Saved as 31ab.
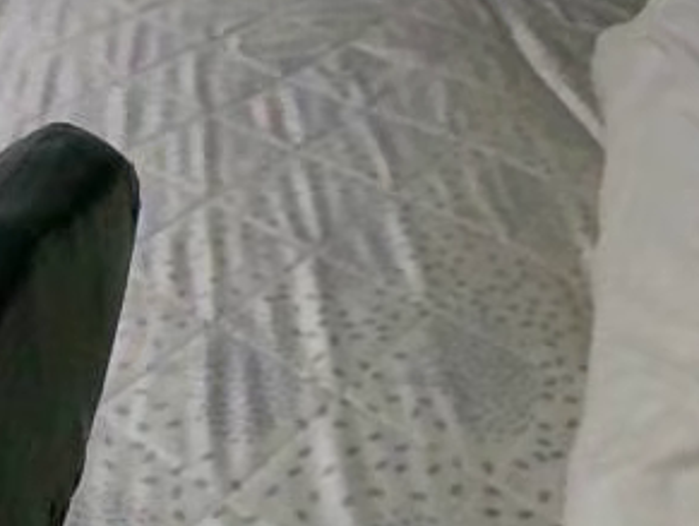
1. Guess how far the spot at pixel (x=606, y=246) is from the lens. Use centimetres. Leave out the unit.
59.5
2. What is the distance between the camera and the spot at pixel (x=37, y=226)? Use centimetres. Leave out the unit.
7.7
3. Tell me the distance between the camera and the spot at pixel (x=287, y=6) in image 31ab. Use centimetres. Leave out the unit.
99.9
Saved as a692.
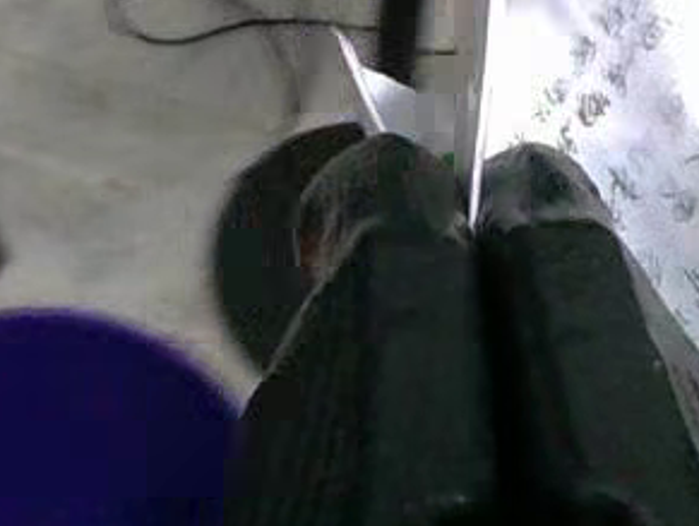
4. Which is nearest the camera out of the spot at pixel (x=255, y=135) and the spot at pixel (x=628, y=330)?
spot at pixel (x=628, y=330)
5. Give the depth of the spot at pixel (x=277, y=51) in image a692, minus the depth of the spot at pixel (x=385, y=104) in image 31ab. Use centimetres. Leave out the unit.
14.3
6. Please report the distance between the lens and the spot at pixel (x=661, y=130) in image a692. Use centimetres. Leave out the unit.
11.9
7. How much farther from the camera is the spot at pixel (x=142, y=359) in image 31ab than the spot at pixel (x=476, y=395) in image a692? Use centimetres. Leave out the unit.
55.6
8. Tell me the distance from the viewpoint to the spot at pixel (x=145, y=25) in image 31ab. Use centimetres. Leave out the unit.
95.7
